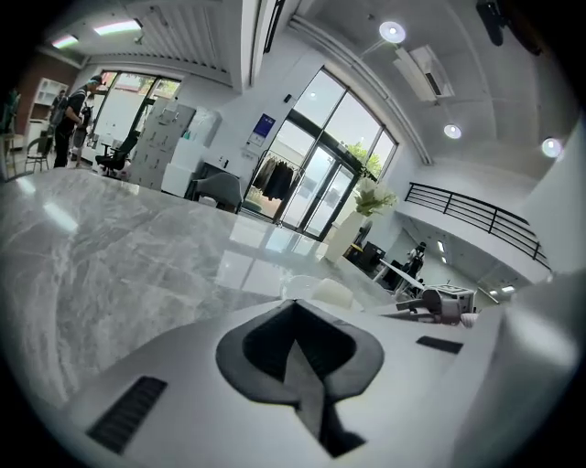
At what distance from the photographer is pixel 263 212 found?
11.504ft

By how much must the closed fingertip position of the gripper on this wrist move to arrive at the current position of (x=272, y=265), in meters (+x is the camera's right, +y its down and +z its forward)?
(-0.054, 0.017, 0.192)

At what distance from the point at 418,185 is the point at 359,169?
8.235 ft

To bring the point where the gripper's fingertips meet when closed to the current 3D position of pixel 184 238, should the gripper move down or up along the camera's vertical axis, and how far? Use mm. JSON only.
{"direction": "up", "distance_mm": 46}

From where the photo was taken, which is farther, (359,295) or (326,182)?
(326,182)

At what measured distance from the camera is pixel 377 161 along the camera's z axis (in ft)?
12.37

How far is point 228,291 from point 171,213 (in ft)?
0.80

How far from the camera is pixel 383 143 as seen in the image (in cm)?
357.8

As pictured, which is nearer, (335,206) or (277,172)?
(277,172)

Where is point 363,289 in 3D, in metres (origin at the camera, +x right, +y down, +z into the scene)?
(0.244, 0.191, 0.432)

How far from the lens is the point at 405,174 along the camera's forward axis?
3.85 metres

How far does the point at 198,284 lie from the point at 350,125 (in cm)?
464.1

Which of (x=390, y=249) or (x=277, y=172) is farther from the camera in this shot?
(x=390, y=249)

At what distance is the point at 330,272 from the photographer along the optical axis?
1.394 feet

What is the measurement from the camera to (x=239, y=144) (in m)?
2.44

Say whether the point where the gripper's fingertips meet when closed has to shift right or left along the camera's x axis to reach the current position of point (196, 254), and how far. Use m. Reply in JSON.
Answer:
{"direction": "left", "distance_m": 0.171}

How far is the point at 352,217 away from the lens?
0.49 m

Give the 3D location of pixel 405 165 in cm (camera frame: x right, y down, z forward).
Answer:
(384.3, -235.6, 372.8)

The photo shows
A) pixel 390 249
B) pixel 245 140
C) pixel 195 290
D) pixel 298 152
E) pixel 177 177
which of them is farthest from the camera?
pixel 390 249

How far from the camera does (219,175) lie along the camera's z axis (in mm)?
1283

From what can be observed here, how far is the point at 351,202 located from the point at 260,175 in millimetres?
2842

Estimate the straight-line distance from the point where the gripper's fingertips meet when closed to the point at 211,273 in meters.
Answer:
0.15

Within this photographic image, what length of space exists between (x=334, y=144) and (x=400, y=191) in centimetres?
292.8

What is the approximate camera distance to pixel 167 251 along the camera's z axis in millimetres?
170

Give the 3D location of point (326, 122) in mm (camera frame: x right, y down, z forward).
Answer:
(845, -2849, 2937)

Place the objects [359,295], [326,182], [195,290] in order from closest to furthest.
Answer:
[195,290] → [359,295] → [326,182]

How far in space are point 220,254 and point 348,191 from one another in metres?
4.29
